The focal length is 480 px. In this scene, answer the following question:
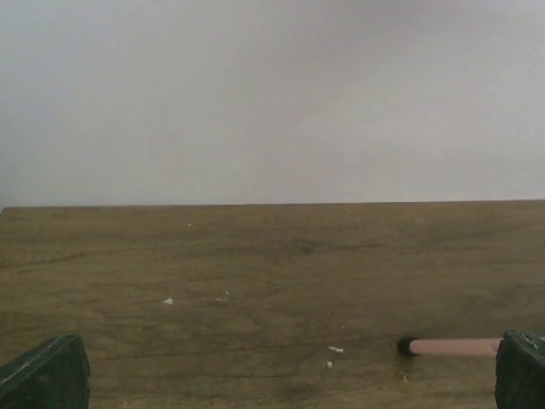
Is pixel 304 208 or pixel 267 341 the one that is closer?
pixel 267 341

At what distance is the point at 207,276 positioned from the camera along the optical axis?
22.03 inches

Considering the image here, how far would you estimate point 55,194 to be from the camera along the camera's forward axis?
62.9 cm

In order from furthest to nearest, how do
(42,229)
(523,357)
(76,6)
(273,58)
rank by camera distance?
(42,229)
(273,58)
(76,6)
(523,357)

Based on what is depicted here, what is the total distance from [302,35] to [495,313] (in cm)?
38.5

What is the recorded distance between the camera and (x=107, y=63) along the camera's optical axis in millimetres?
529

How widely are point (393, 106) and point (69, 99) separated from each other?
387mm

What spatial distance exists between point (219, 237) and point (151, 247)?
8.3 centimetres

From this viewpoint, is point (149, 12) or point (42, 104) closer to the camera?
point (149, 12)

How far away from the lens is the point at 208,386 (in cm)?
45.3

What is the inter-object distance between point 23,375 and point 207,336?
43.5 cm

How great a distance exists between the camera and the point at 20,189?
2.026ft

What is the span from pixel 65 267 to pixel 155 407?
207 millimetres

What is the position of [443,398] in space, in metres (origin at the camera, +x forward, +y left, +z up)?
(0.459, -0.163, -0.185)

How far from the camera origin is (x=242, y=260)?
58.3 centimetres

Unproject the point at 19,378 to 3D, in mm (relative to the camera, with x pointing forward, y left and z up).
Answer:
(75, 38, -26)

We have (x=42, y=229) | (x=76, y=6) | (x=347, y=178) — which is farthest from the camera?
(x=347, y=178)

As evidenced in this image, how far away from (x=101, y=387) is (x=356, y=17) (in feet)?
1.490

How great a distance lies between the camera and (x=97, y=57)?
523mm

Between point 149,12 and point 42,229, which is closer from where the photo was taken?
point 149,12

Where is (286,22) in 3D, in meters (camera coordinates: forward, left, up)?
(0.521, -0.015, 0.199)

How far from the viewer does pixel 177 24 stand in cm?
51.0

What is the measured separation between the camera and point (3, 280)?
533mm
